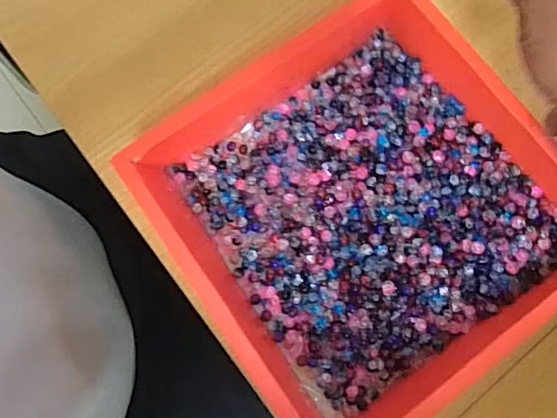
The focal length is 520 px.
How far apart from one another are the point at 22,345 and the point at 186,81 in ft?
0.686

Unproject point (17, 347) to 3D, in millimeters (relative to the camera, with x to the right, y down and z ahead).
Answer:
(-147, 78, 311)

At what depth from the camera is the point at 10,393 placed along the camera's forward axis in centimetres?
29.3

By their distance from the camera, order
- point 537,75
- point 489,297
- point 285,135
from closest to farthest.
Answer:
point 537,75 < point 489,297 < point 285,135

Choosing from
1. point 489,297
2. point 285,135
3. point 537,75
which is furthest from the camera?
point 285,135

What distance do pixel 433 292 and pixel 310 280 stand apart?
0.082 metres

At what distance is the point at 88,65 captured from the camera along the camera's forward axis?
405mm

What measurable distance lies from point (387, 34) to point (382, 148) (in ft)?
0.308

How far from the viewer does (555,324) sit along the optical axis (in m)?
0.356

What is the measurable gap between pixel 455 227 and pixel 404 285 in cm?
5.2

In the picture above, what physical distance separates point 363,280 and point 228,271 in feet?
0.308

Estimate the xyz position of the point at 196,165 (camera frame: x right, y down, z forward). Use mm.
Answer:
(-59, -33, 377)

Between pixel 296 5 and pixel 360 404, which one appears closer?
pixel 360 404

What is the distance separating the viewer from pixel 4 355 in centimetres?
30.1

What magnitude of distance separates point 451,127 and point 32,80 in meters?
0.318

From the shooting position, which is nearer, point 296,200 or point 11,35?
point 296,200

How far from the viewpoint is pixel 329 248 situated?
1.160 feet

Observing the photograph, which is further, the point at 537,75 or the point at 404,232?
the point at 404,232

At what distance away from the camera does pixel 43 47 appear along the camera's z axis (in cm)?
40.7

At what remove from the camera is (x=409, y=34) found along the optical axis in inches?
15.44

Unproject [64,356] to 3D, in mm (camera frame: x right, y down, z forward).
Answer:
(-135, 92, 346)

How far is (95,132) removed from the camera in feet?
1.282

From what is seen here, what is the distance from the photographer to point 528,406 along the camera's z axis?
349 mm
